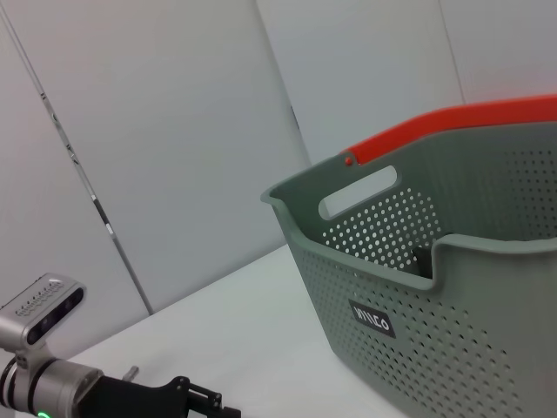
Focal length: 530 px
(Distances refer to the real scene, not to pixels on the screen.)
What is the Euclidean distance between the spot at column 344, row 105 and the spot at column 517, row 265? 58.6cm
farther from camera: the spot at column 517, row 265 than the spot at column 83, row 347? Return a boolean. False
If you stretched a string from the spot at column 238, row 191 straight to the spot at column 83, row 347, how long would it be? 37.1cm
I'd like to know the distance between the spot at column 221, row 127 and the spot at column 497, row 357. 69.0cm
